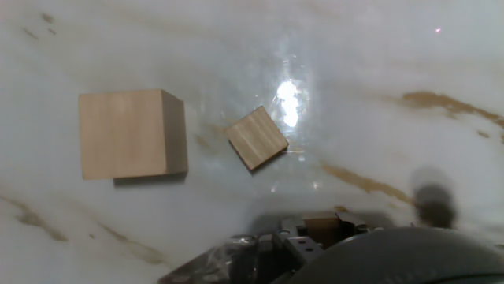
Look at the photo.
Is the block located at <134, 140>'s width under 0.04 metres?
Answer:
No
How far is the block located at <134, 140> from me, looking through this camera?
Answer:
Roughly 203 millimetres
